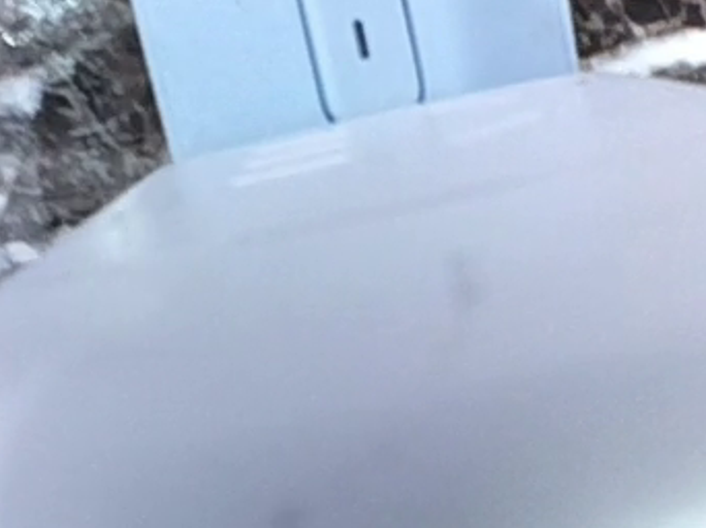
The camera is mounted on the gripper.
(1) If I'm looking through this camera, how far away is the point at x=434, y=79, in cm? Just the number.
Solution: 9.2
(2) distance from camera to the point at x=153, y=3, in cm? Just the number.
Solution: 8.6
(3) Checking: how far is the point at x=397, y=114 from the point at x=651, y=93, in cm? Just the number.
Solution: 3.7
